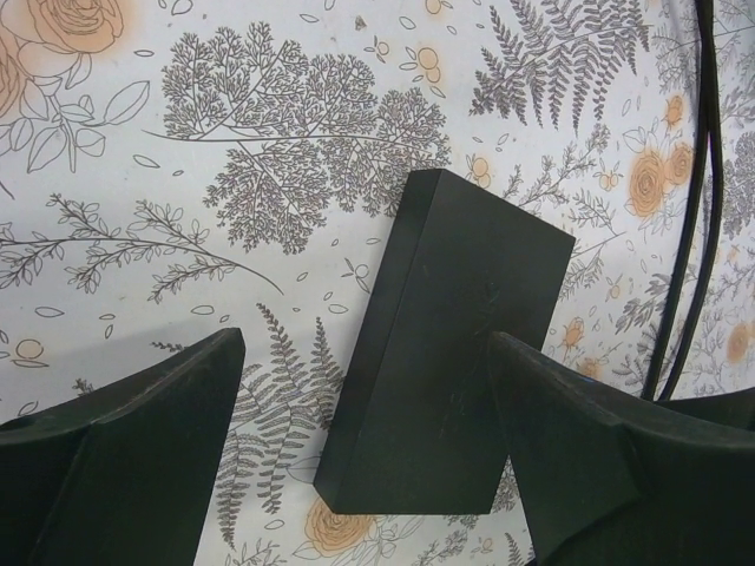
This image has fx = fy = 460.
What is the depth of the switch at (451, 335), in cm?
21.9
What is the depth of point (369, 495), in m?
0.209
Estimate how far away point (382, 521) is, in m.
0.247
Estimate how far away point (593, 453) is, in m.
0.081
